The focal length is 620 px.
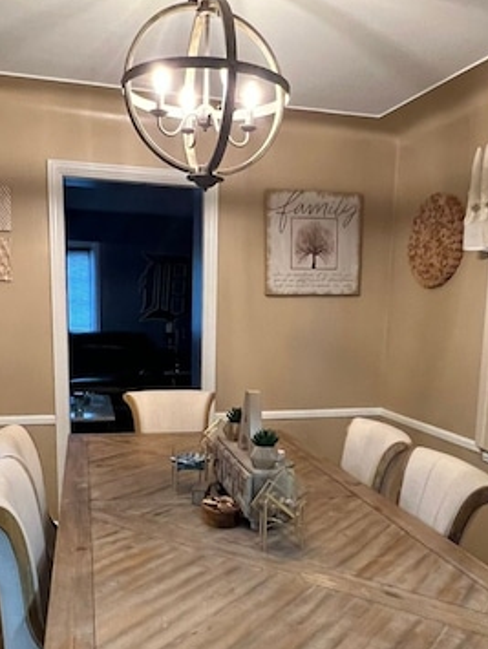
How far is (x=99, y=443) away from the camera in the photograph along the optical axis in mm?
2630

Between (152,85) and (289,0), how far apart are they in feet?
2.85

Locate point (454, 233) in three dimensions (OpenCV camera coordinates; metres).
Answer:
(1.13, -0.45, 3.46)

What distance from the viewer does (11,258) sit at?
3.51 meters

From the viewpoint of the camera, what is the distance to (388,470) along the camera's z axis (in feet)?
7.33

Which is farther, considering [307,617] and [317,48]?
[317,48]

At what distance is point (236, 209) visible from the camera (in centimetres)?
389

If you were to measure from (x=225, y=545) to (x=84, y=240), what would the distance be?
18.5ft

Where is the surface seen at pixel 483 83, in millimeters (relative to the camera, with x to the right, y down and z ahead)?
(1147, -1108, 3179)

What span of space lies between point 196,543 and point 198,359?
2.46 m

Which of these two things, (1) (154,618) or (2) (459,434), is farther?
(2) (459,434)

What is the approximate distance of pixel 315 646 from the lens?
42.0 inches

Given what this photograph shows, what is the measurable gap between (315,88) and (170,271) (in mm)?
3700

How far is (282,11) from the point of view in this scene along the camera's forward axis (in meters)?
2.55

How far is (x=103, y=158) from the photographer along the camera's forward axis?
143 inches

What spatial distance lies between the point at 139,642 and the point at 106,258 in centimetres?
603

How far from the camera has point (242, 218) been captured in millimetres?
3906

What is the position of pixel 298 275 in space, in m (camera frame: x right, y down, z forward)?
(0.35, -0.26, 3.99)

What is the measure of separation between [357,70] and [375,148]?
1.05 meters

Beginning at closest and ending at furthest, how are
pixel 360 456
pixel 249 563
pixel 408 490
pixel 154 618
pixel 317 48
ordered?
pixel 154 618, pixel 249 563, pixel 408 490, pixel 360 456, pixel 317 48

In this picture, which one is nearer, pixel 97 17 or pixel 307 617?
pixel 307 617

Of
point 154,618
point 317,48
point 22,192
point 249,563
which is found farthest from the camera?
point 22,192

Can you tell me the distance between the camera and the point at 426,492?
6.38ft
